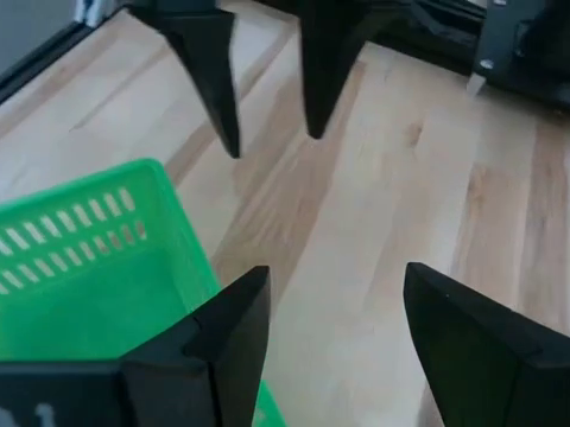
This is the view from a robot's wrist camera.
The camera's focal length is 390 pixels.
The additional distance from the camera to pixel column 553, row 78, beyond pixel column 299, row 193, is 5 cm.
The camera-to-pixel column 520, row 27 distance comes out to 33 cm.
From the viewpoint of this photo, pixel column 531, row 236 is 26 cm away.
